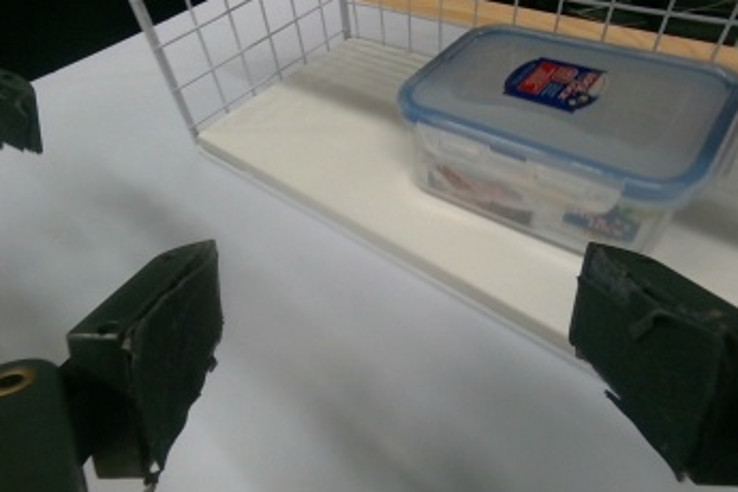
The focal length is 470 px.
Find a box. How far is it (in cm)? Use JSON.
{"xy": [570, 131], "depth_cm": 17.6}
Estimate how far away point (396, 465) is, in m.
0.164
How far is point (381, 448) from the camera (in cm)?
16.9
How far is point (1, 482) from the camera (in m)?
0.045
